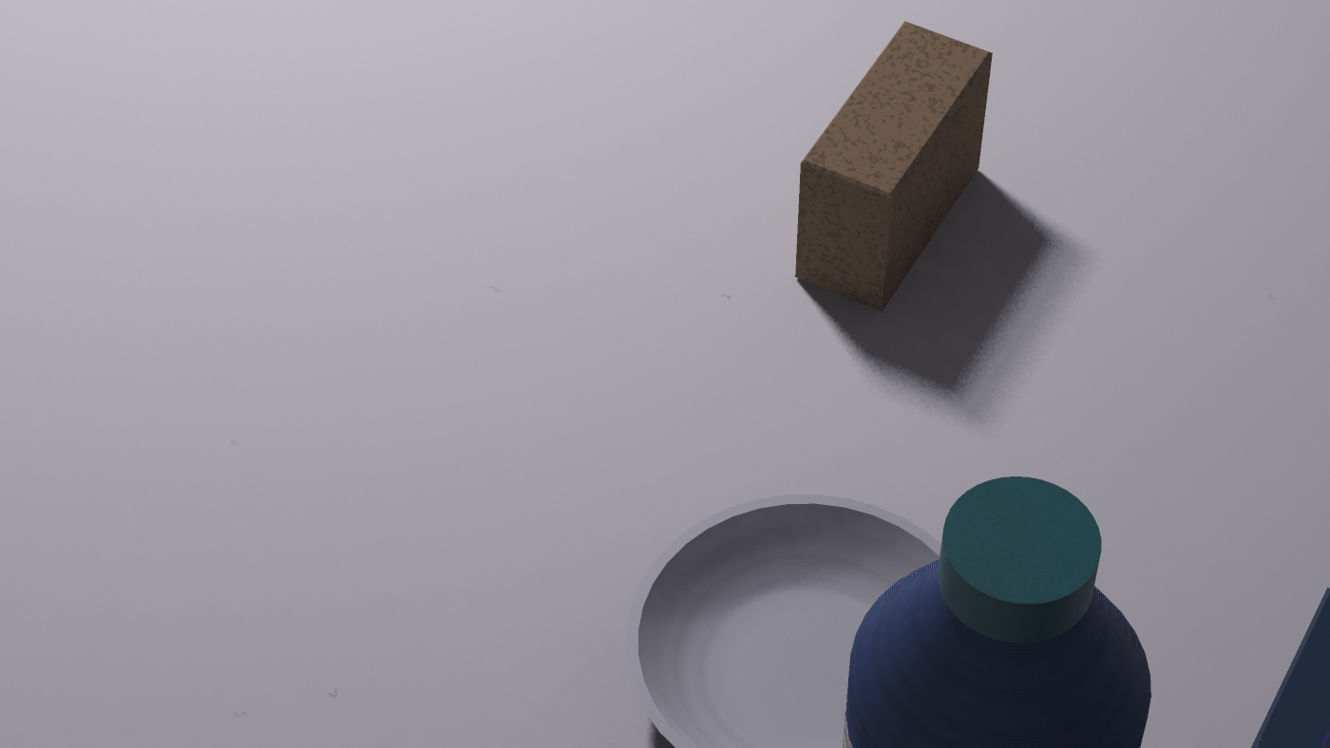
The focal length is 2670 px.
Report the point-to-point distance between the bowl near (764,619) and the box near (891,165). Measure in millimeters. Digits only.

130

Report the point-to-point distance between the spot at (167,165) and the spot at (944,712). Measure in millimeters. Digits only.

356

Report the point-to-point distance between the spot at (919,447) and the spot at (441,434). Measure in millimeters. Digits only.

129

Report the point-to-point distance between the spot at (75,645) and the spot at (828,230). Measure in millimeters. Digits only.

229

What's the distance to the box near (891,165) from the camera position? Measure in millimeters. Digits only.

717

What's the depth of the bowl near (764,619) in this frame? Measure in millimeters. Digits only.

675

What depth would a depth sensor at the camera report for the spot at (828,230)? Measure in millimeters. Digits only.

732

